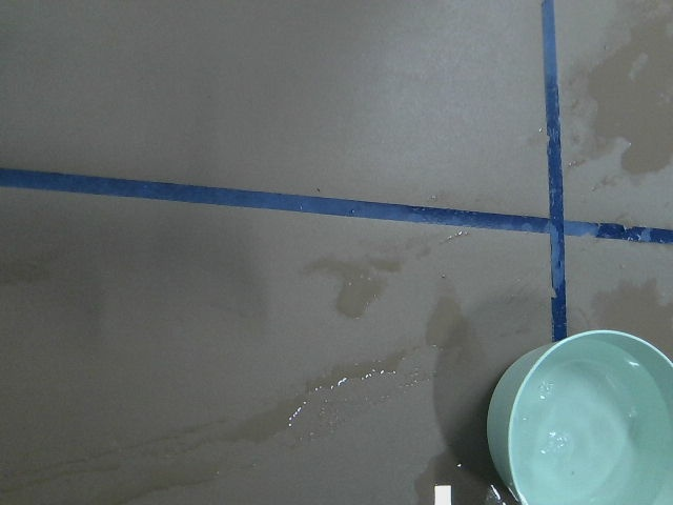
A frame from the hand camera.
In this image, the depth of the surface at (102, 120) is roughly 27 cm.
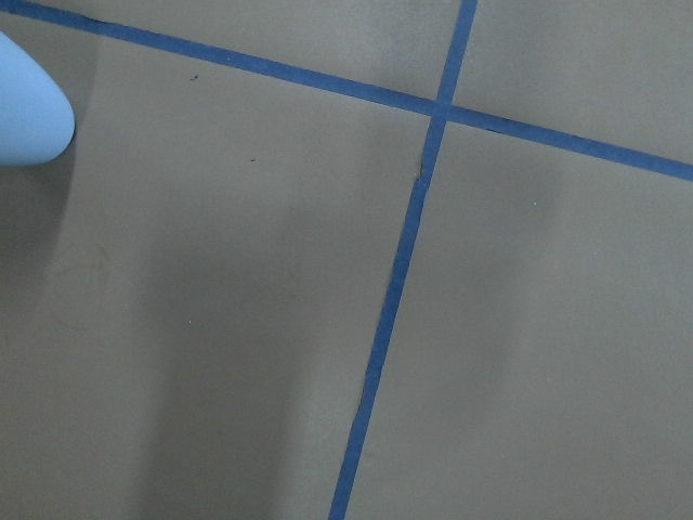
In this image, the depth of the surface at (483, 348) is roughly 32 cm.
